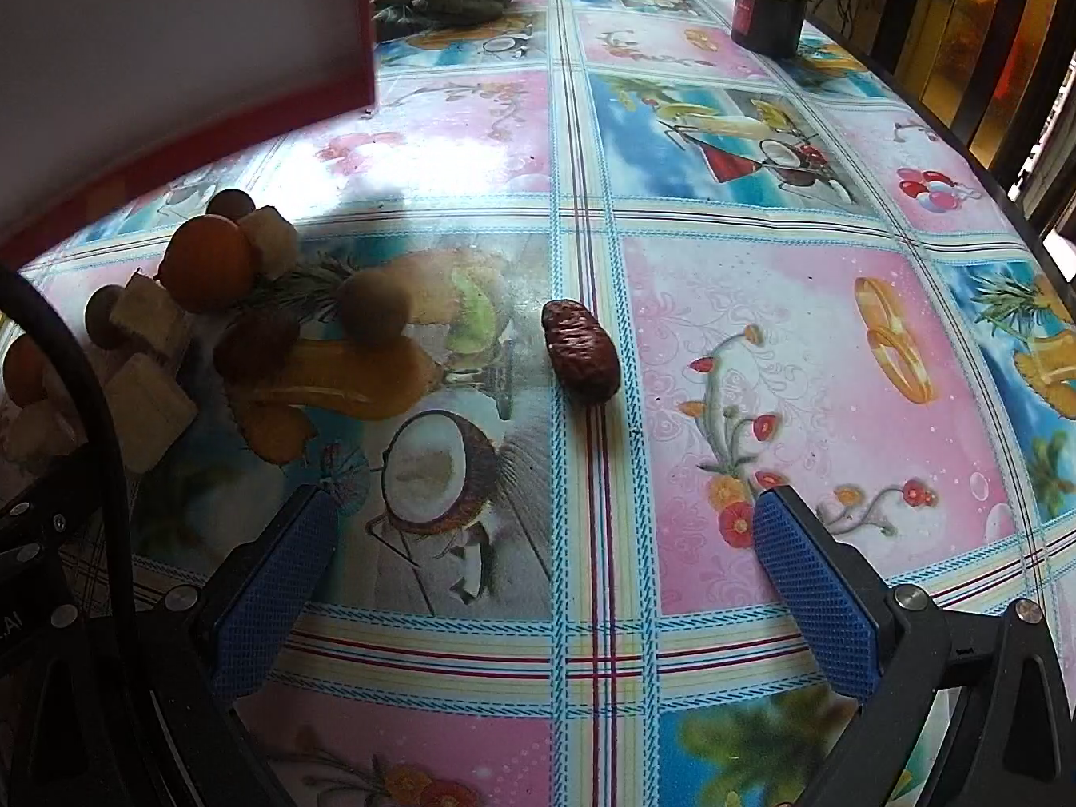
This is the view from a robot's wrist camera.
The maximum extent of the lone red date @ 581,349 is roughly 3 cm.
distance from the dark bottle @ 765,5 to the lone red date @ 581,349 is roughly 34 cm
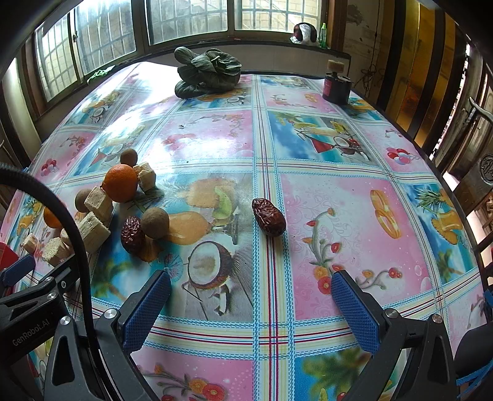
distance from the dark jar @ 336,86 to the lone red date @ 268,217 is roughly 34 cm
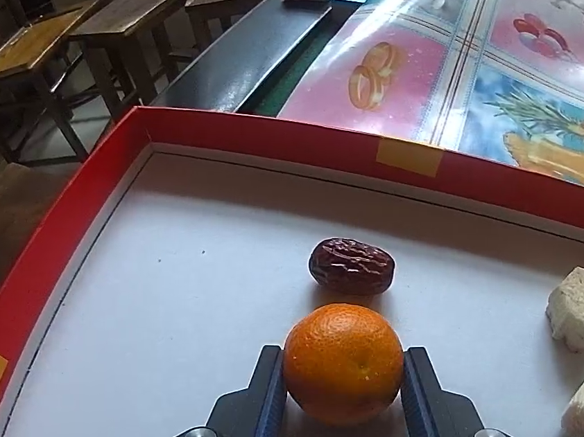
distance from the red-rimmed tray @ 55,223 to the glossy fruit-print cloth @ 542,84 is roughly 27 cm
